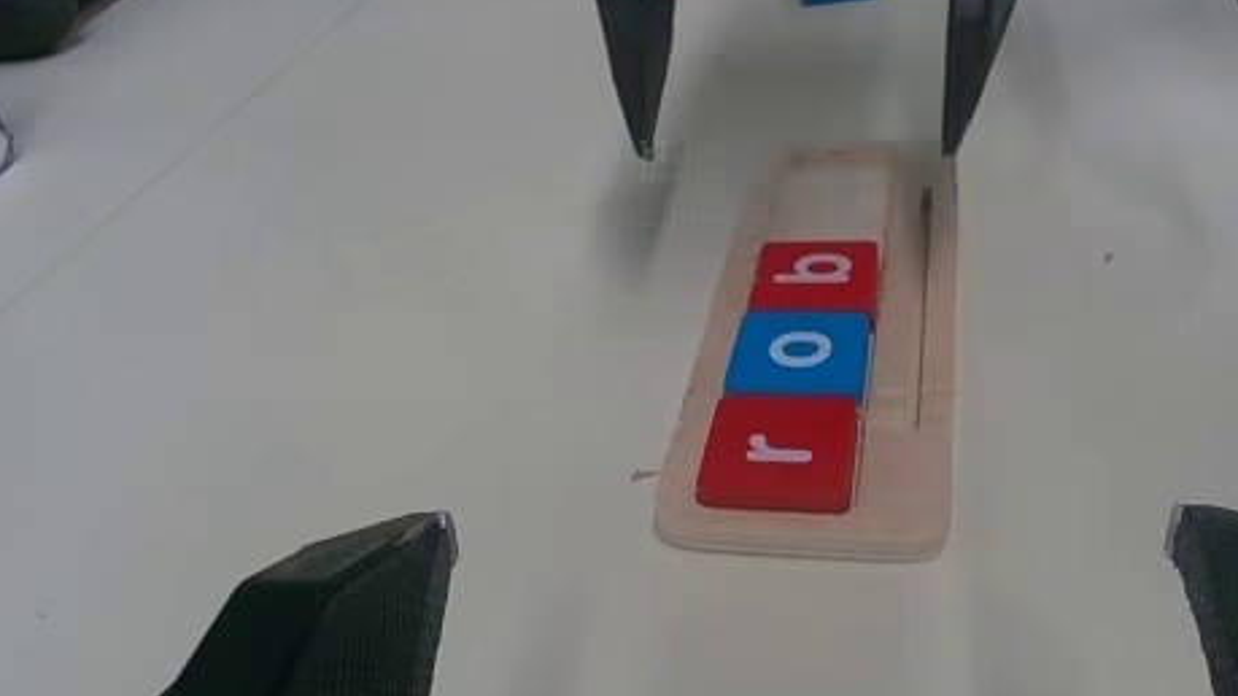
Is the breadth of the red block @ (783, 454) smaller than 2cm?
no
